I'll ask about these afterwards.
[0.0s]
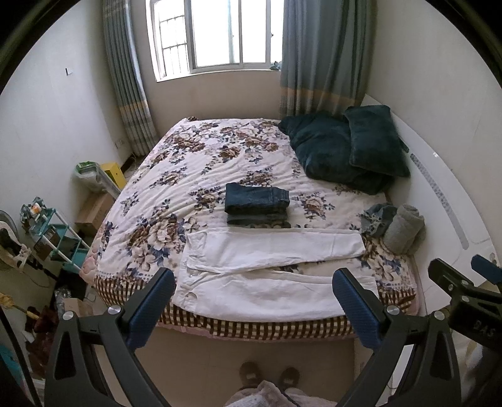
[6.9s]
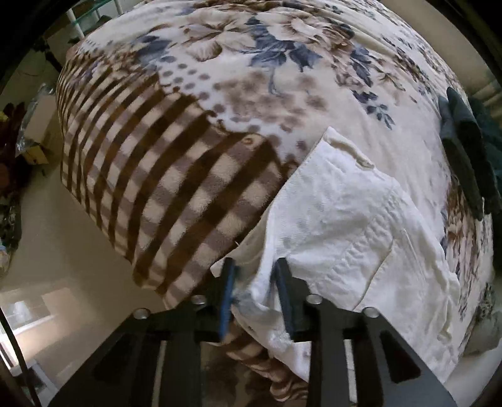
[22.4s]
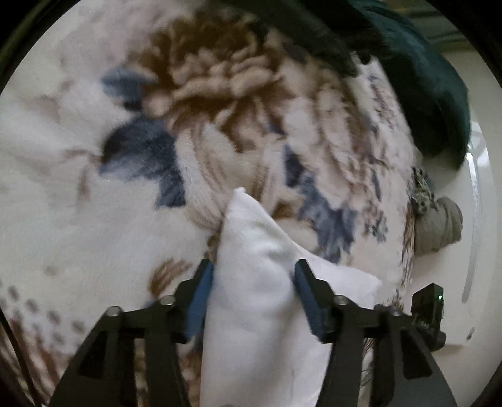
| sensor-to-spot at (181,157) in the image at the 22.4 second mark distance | 0.1 metres |
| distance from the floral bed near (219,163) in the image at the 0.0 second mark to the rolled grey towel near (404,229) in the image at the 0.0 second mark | 1.2 metres |
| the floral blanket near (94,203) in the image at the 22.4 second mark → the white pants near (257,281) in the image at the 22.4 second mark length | 0.1 metres |
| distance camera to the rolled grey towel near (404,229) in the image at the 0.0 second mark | 0.7 metres |
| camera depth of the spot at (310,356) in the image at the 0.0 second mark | 0.8 metres |
